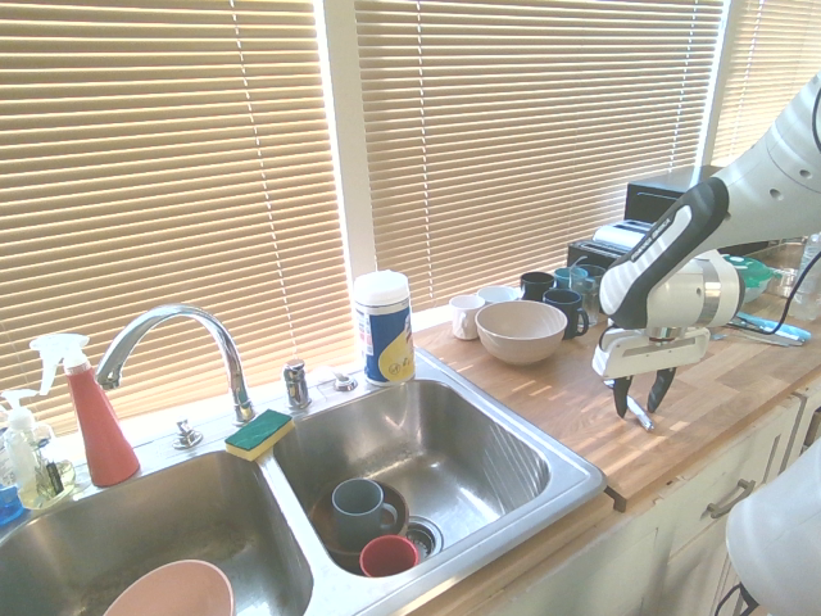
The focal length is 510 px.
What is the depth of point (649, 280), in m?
0.616
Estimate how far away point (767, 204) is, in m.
0.487
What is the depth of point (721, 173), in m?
0.530
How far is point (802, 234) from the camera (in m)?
0.506
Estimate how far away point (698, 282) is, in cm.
65.5
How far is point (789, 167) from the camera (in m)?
0.457
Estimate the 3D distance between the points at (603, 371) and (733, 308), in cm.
21.2
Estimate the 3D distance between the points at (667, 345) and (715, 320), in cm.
16.4
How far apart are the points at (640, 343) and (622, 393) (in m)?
0.099
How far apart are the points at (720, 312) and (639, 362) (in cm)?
18.3
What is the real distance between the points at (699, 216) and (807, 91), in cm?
13.7
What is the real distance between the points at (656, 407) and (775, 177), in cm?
52.3
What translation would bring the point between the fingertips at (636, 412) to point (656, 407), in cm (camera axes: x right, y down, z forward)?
3.3, -0.9, -0.2
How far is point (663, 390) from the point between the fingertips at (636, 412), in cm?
6.0
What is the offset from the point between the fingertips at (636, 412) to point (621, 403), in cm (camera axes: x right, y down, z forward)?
-4.2, -2.3, -3.7
